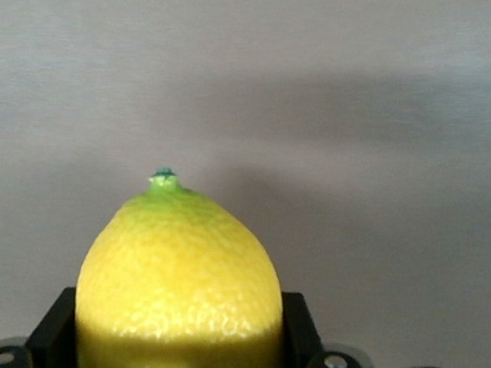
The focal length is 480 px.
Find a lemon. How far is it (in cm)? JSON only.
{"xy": [180, 291], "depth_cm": 12.5}
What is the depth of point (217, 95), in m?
0.21
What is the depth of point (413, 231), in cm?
22.2
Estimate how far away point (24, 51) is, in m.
0.21
